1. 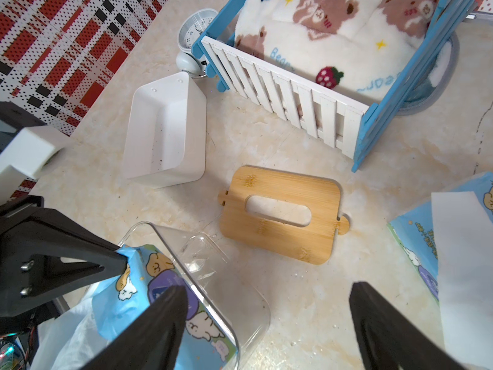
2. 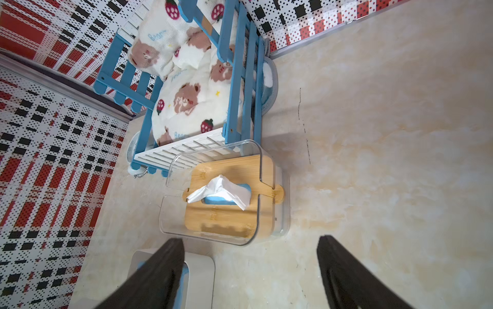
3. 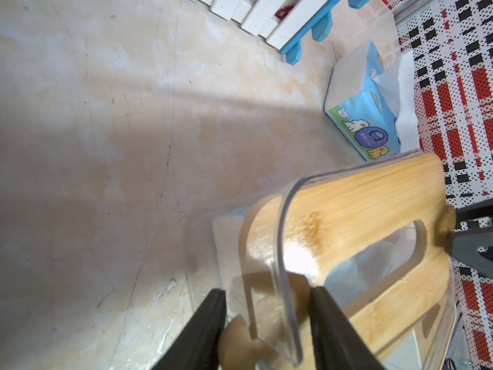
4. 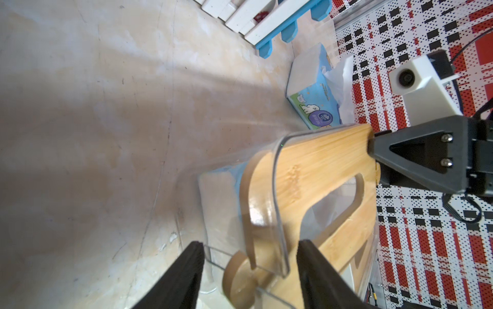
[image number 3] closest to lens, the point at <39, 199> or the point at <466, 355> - The point at <39, 199>.
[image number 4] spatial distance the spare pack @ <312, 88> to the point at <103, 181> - 0.267 m.
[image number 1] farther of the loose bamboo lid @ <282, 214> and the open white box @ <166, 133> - The open white box.
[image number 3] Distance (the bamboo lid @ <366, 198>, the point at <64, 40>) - 0.195 m.
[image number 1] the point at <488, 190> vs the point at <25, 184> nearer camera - The point at <488, 190>.
